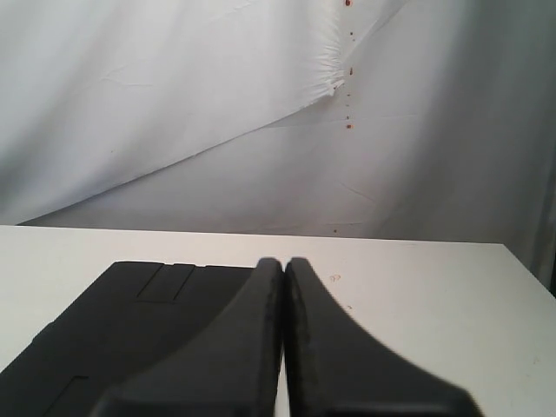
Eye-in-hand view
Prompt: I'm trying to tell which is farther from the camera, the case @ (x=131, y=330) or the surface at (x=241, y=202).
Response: The surface at (x=241, y=202)

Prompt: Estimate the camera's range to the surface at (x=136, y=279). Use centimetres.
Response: 47.8 centimetres

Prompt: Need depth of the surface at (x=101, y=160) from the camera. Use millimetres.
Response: 959 millimetres

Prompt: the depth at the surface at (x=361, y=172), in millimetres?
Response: 968 millimetres

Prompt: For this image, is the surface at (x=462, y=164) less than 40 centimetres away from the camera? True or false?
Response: False

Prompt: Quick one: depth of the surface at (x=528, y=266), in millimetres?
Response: 1055 millimetres

